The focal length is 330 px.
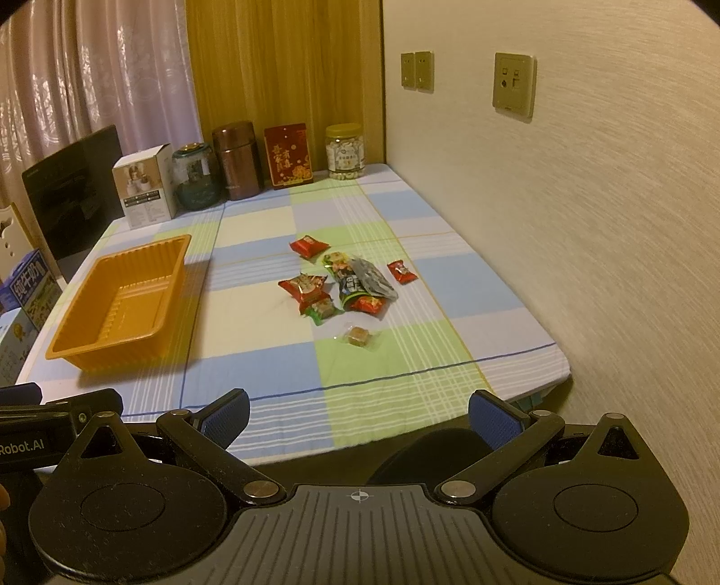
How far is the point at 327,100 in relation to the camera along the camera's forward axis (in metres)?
0.78

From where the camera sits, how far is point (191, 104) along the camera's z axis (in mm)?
1283

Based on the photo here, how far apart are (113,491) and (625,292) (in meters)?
0.39

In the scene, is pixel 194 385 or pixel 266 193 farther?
pixel 266 193

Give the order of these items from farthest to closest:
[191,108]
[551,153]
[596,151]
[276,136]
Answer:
[191,108] > [276,136] > [551,153] > [596,151]

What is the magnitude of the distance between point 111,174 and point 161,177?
1.508 feet

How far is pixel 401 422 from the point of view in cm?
32.5

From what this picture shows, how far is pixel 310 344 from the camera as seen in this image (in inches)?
16.29

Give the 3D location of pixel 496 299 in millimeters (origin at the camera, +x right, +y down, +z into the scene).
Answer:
(199, -19, 458)

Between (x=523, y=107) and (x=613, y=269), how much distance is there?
0.23 metres

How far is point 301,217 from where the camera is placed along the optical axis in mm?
691

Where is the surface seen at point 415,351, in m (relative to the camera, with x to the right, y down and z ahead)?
(0.068, 0.047, 0.397)

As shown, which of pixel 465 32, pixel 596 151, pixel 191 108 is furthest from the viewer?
pixel 191 108

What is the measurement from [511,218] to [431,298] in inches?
6.67

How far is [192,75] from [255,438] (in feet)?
2.85

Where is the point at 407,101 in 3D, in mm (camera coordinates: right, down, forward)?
(116, -499, 679)

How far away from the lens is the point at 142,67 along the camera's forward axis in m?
1.08

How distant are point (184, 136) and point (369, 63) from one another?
3.828ft

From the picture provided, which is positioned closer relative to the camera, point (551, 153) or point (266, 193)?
point (551, 153)

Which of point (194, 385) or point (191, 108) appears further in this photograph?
point (191, 108)

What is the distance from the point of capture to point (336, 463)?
0.32m

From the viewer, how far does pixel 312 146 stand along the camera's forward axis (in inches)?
33.65

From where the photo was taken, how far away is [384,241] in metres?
0.59
